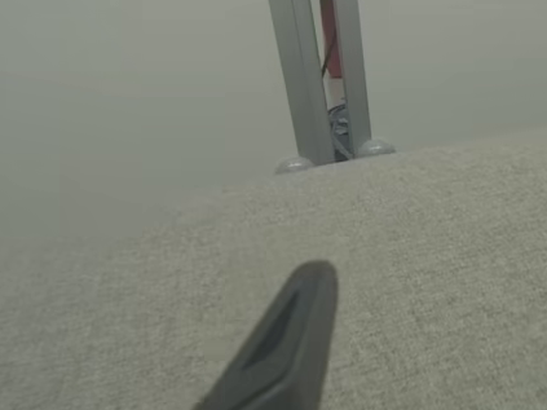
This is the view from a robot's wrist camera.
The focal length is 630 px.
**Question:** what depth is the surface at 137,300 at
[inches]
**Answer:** 8.9

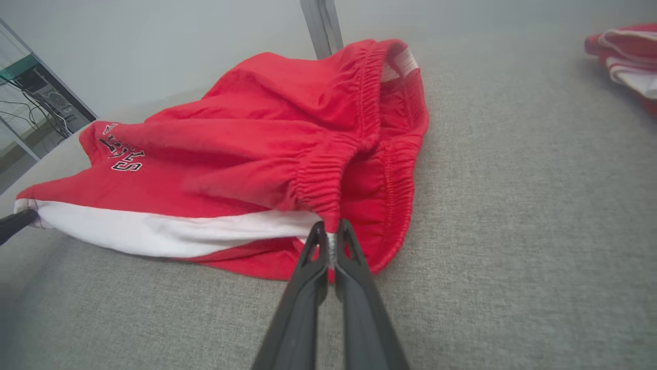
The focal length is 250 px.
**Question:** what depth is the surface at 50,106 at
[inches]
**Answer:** 43.3

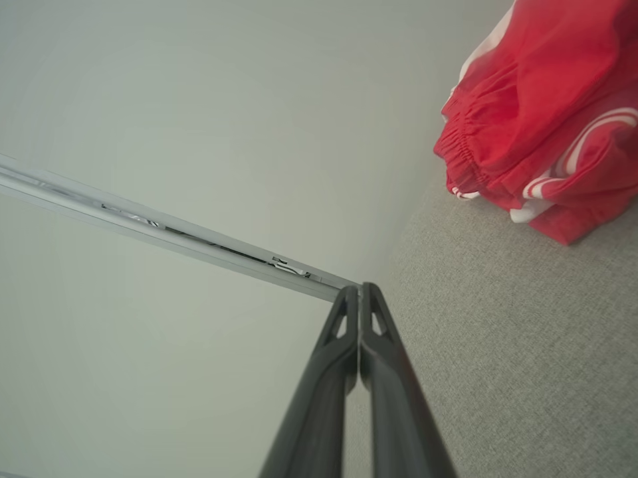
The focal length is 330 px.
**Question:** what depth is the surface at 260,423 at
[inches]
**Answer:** 36.6

